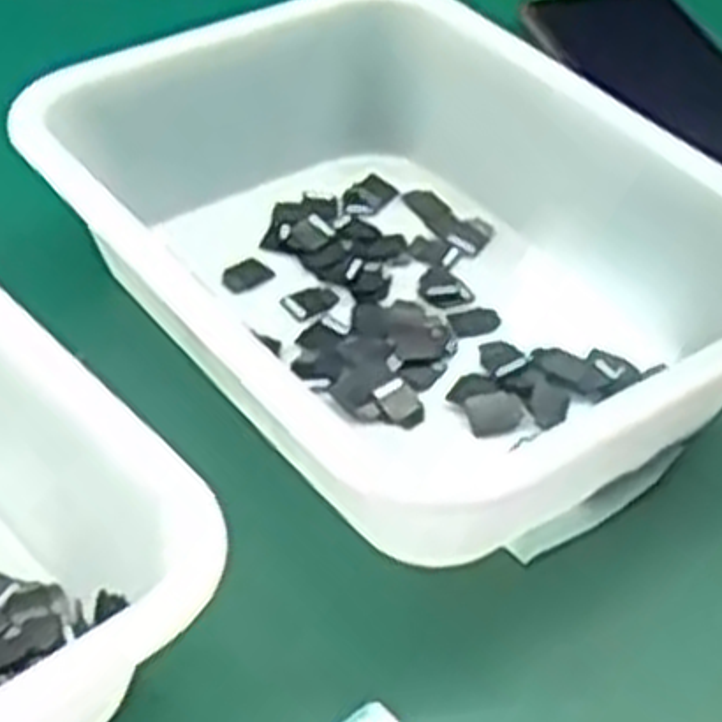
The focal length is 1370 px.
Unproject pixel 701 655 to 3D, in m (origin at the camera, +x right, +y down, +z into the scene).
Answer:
(0.101, 0.087, 0.400)

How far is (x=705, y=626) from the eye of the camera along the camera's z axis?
409 mm

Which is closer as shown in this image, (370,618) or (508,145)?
(370,618)

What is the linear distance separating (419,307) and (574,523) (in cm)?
10.9

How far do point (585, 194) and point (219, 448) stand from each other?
0.575 ft

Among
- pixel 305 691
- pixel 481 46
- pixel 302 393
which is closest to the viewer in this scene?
pixel 305 691

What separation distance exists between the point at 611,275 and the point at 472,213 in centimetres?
6.8

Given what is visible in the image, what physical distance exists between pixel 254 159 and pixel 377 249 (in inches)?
2.86

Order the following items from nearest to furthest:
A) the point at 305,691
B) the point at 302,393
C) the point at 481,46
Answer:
the point at 305,691, the point at 302,393, the point at 481,46

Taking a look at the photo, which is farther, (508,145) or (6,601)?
(508,145)

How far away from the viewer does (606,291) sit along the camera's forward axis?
1.630ft

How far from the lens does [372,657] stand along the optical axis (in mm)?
383

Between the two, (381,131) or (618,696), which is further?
(381,131)

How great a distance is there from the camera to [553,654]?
0.392m

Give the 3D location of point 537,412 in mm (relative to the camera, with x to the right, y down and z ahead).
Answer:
(58, 17, 452)

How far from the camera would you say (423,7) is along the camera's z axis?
528mm

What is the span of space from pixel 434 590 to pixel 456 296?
13.6 cm

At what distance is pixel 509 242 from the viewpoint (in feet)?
1.722

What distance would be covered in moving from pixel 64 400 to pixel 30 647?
0.067 m

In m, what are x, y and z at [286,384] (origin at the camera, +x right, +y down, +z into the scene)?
(-0.025, 0.008, 0.457)

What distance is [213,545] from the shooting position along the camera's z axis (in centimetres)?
33.4

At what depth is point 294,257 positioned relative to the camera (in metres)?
0.514

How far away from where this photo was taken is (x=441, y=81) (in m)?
0.533
